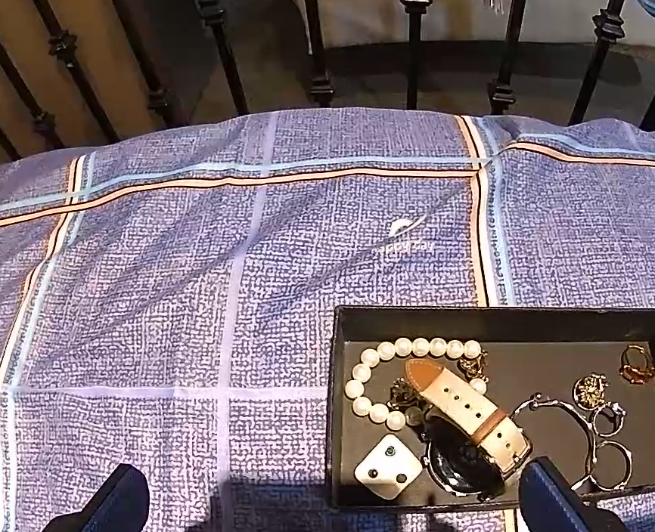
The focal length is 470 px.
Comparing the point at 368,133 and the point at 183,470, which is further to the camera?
the point at 368,133

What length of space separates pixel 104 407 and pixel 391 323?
0.172 meters

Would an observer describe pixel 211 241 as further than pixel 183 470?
Yes

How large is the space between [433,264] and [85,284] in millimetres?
229

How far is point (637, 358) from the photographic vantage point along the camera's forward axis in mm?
234

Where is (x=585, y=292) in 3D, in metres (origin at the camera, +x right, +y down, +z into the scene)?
(0.162, 0.013, 0.261)

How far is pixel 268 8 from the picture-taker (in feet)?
4.761

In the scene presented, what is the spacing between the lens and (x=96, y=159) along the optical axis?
13.61 inches

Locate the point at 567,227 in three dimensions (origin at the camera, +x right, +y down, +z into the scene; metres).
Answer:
(0.161, -0.031, 0.284)

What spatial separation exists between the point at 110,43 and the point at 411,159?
1.534 feet

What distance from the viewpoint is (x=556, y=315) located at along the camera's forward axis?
0.215 metres

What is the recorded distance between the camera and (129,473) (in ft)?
0.316

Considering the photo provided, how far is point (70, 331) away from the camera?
0.271 m

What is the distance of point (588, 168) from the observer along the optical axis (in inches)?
12.06

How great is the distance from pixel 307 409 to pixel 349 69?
1.138 m

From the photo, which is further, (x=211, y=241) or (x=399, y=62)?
(x=399, y=62)

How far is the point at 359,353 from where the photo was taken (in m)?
0.251
